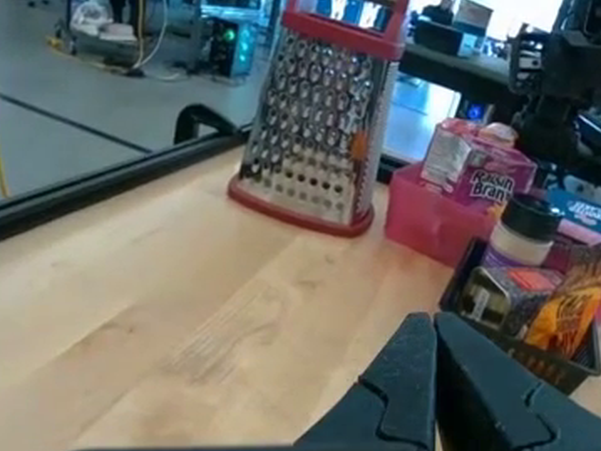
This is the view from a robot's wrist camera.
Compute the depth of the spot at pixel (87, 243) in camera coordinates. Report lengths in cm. 43.2 centimetres
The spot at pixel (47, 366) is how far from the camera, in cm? 30.9 centimetres
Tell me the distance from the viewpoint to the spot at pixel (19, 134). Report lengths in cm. 271.4 centimetres
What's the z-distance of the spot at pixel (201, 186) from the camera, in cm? 57.6 centimetres
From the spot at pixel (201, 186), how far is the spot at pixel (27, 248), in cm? 19.8 centimetres
